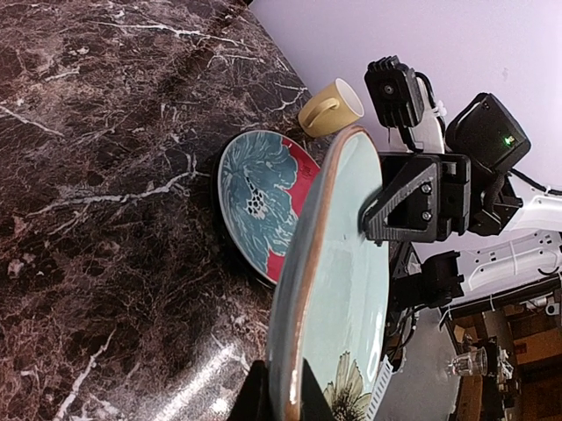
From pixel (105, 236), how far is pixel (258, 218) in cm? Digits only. 17.3
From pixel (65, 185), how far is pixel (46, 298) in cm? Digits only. 10.1
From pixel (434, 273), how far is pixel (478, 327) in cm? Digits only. 332.7
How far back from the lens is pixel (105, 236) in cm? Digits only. 24.0
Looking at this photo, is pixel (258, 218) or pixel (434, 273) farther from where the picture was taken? pixel (434, 273)
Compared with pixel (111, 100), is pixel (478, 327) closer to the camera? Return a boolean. False
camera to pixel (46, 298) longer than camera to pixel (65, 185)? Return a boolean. False
